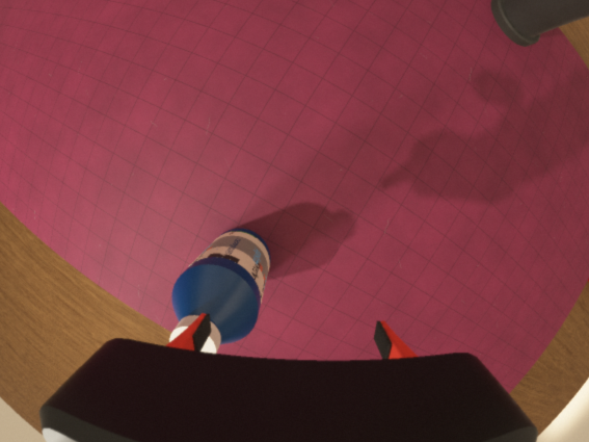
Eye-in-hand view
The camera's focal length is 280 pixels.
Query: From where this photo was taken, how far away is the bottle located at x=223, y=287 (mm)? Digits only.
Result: 179
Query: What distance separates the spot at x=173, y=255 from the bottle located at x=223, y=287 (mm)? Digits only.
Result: 164
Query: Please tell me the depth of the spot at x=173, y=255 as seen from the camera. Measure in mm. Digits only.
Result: 311
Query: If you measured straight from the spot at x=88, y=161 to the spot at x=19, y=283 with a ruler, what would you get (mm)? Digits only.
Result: 2229
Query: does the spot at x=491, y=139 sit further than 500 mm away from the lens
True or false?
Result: false
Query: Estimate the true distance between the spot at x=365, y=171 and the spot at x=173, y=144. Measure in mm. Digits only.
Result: 215
